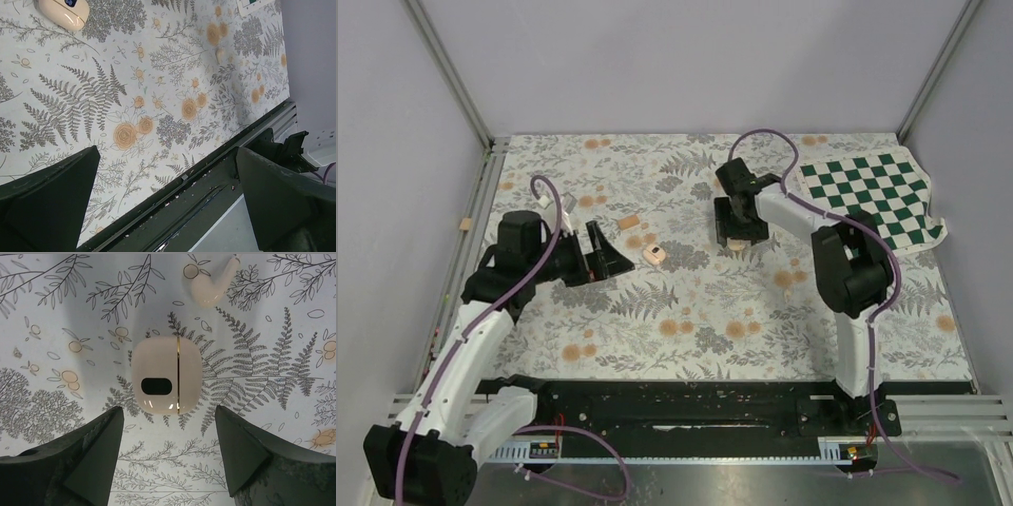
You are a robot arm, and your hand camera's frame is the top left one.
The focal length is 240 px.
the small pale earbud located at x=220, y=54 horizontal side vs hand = right
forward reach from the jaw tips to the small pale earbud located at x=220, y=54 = 35.8 centimetres
